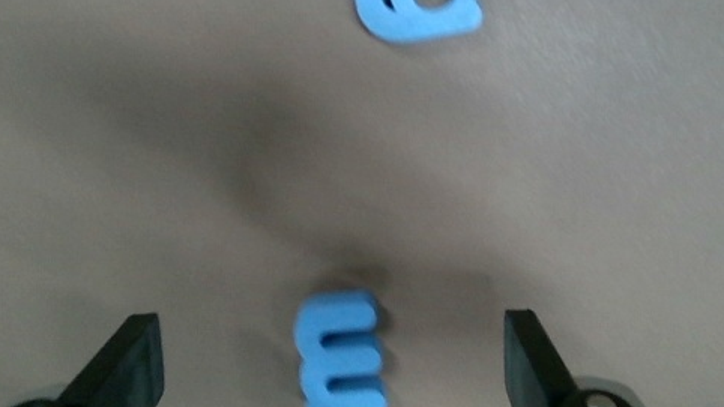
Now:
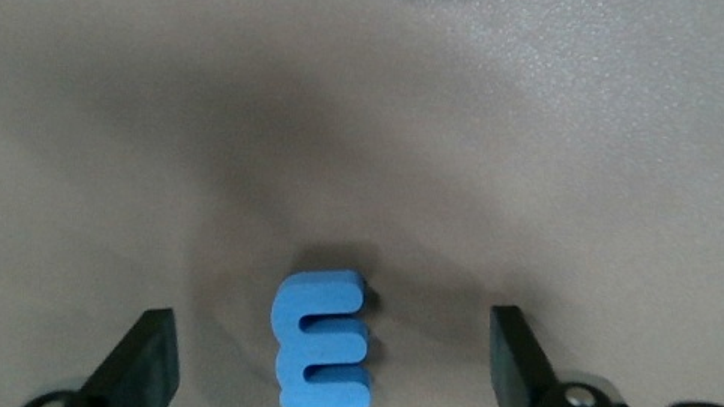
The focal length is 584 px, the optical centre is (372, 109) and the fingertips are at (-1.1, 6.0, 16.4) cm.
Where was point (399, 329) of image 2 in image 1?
[410, 340]
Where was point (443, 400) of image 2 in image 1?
[455, 403]
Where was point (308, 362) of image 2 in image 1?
[329, 375]
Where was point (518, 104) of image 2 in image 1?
[504, 137]
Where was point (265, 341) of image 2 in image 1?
[289, 356]
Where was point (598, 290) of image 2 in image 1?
[586, 297]
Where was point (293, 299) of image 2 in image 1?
[313, 318]
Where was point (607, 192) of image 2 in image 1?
[587, 212]
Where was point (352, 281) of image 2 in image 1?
[365, 301]
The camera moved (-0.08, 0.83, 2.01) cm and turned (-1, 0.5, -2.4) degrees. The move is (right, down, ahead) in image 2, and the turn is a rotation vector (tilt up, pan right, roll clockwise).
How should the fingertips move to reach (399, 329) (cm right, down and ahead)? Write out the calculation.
Match in image 1: (410, 340)
Lens distortion: small
Without the rotation = (410, 340) rotated by (1, -0.5, 2.4) degrees = (395, 329)
Disparity in x = 395 - 399 = -4 px, too small to triangulate
Depth by eye ≈ 15.4 cm
Right of the camera = (x - centre x) · depth / focal length = (399 - 372) · 15.4 / 584 = 0.7 cm
Down from the camera = (y - centre y) · depth / focal length = (329 - 109) · 15.4 / 584 = 5.8 cm
From the fingertips = (right, down, depth) - fingertips = (0.7, 5.8, 15.4) - (-1.1, 6.0, 16.4) = (1.8, -0.2, -1.0) cm
Between the fingers? yes
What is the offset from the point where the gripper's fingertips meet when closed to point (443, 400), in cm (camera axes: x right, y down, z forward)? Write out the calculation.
Match in image 1: (455, 403)
Lens distortion: small, but there's too little parallax to triangulate reliably
Depth by eye ≈ 15.6 cm
Right of the camera = (x - centre x) · depth / focal length = (443 - 372) · 15.6 / 584 = 1.9 cm
Down from the camera = (y - centre y) · depth / focal length = (400 - 109) · 15.6 / 584 = 7.8 cm
From the fingertips = (right, down, depth) - fingertips = (1.9, 7.8, 15.6) - (-1.1, 6.0, 16.4) = (3.0, 1.8, -0.8) cm
Between the fingers? no
